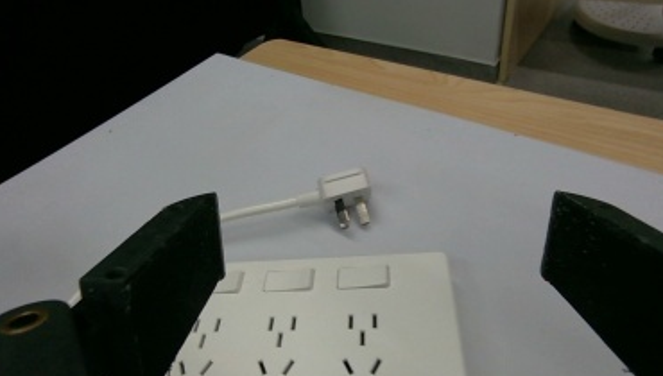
What's the distance between the surface at <611, 136> and the surface at <330, 43>? 1.475 m
Estimate depth: the surface at <269, 287>. 0.230 m
Compute the depth of the surface at <350, 267> in camera coordinates. 0.228 m
I want to know how far the surface at <370, 11> is from the camera. 1.478 m
The surface at <241, 290> or the surface at <611, 136>, farther from camera? the surface at <611, 136>
Please determine whether the surface at <330, 43> is closer to the camera than the surface at <586, 339>. (yes/no) no
